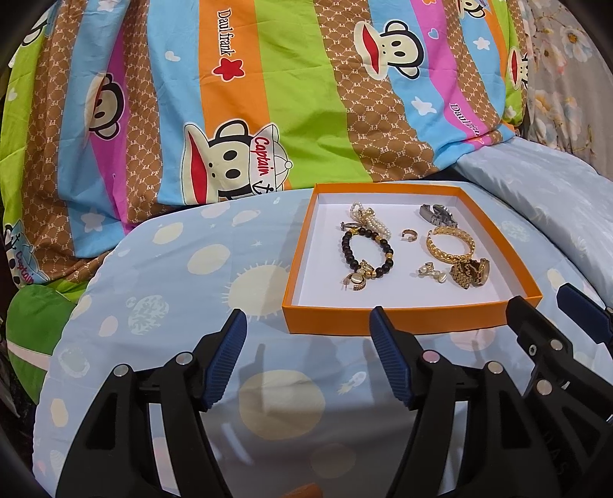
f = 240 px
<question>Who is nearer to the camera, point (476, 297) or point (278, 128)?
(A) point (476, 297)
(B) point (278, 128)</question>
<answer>A</answer>
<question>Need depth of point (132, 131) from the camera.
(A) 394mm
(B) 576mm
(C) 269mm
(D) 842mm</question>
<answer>A</answer>
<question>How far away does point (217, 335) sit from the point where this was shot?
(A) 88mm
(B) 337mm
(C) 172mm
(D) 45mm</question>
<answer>A</answer>
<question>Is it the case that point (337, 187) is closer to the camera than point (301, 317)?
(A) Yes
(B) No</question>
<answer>B</answer>
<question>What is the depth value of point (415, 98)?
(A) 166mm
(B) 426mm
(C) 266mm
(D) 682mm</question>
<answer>B</answer>
